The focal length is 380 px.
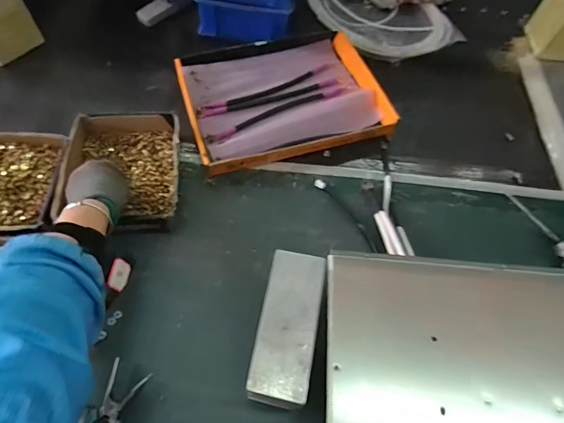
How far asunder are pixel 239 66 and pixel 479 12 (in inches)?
23.54

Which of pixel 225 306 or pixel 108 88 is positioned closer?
pixel 225 306

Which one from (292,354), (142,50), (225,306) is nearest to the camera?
(292,354)

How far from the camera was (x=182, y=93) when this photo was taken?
673 mm

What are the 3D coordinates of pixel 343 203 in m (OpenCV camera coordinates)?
(0.098, -0.013, 0.629)

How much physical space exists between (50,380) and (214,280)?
322mm

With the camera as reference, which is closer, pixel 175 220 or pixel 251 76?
pixel 175 220

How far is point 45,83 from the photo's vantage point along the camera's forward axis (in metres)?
0.71

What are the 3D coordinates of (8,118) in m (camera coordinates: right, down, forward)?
(-0.530, -0.181, 0.686)

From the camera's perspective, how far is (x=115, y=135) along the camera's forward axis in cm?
63.3

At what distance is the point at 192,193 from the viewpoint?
60.3cm

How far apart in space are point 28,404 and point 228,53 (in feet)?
2.21

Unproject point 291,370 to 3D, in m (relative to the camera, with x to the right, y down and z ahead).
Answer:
(0.009, 0.163, 0.391)

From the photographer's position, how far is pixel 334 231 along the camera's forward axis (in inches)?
23.90

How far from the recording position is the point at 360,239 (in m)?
0.59

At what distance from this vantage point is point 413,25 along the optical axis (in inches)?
33.36

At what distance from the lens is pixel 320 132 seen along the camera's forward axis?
690mm

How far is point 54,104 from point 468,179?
2.530 ft

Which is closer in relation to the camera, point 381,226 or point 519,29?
point 381,226

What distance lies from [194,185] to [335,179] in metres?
0.24

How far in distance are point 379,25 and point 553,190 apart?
481 mm

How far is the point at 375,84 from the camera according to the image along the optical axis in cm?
71.9

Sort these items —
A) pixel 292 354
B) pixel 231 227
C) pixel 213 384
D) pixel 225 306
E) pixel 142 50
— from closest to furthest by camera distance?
pixel 292 354, pixel 213 384, pixel 225 306, pixel 231 227, pixel 142 50
